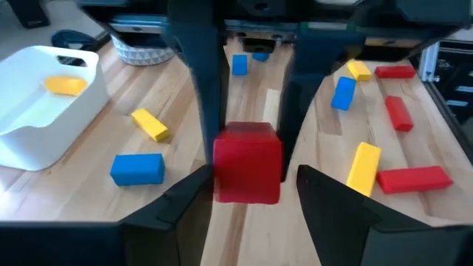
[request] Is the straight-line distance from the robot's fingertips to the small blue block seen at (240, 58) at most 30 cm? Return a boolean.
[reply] false
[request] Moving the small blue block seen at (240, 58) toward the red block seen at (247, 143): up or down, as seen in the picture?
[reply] down
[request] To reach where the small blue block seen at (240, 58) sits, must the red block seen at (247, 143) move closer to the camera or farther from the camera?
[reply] farther
